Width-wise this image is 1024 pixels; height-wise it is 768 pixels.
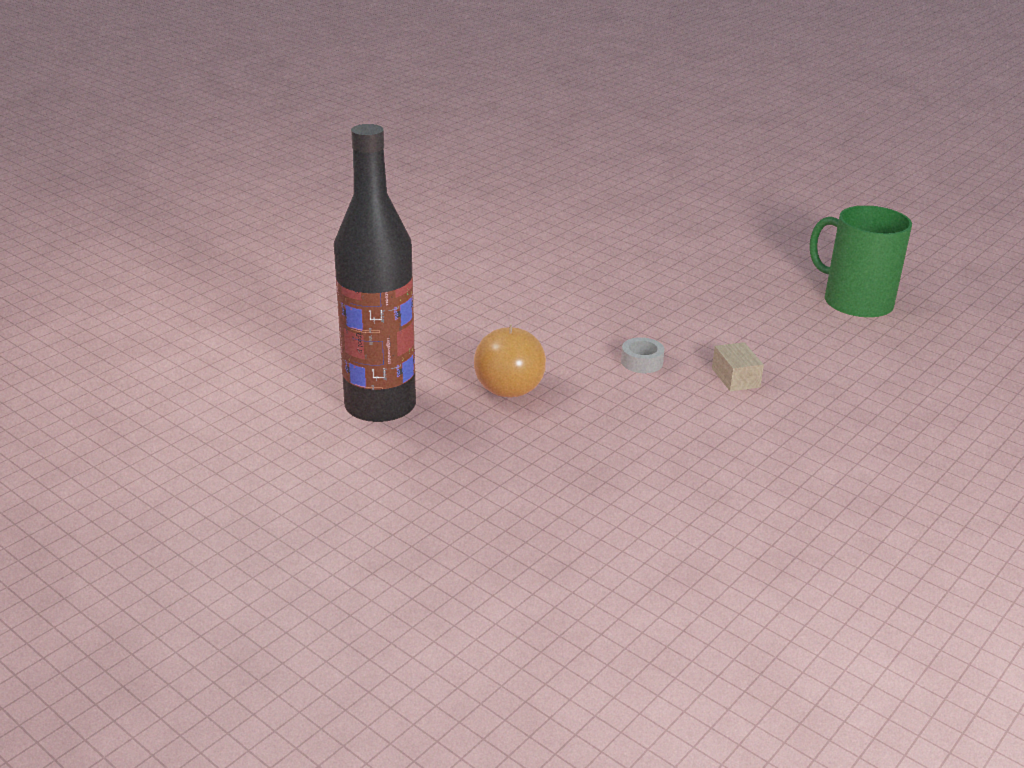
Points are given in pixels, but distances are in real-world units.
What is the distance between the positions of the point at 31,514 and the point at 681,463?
0.62m

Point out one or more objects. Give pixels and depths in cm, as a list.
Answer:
- bottle [374,291]: 112.7 cm

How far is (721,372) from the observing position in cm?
128.8

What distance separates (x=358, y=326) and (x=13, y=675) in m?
0.44

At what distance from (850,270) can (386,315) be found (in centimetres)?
59.3

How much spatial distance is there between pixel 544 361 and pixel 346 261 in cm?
24.4

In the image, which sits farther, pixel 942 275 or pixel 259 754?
pixel 942 275

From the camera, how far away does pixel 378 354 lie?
3.822 ft

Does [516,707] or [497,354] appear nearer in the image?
[516,707]

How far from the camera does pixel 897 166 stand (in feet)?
6.07

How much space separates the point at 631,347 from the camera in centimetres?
132.3

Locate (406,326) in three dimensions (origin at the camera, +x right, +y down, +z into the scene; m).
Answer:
(-0.106, -0.058, 1.168)

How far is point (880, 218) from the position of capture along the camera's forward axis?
1.44 metres

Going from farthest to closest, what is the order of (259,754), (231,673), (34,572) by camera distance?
(34,572) → (231,673) → (259,754)

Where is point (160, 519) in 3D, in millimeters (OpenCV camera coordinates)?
(-321, 124, 1066)

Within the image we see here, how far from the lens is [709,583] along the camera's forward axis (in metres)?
1.01

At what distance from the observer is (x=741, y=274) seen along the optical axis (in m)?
1.51

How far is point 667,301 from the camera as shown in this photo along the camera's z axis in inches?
56.97
